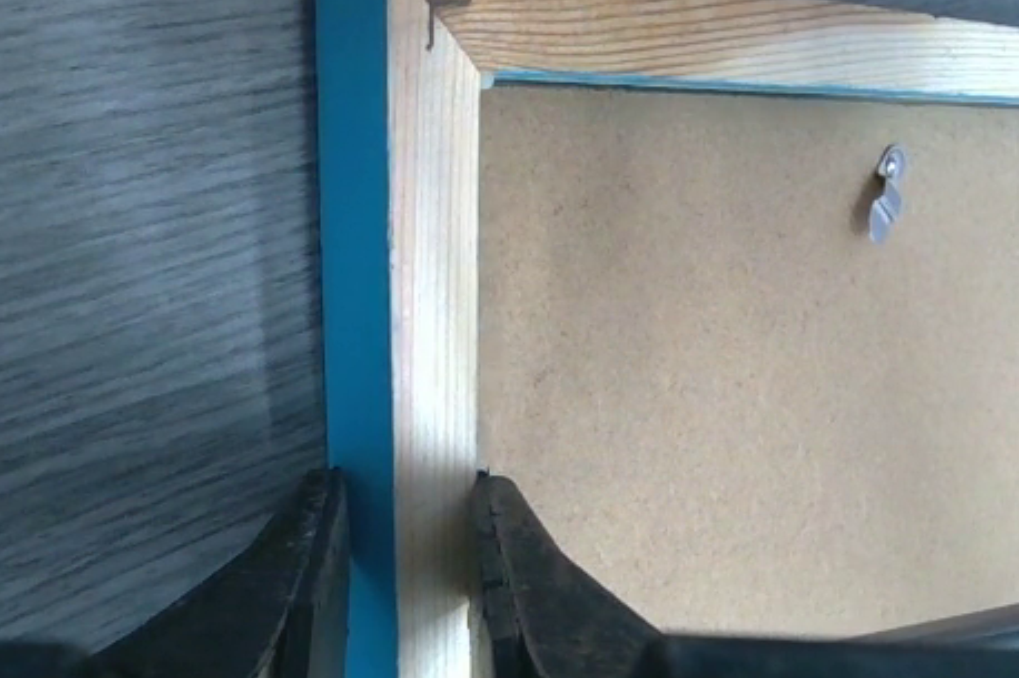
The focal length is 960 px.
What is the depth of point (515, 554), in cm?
10.6
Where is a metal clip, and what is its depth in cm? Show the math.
Location: (886, 207)
Opposite edges: (879, 243), (897, 144)
Span in the image = sqrt((897 - 879)^2 + (243 - 144)^2) = 101 px
True span: about 2.1 cm
Distance = focal length * true span / span in the image = 960 * 2.1 / 101 = 20.0 cm
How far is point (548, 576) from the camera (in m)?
0.100
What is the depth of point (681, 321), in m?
0.175
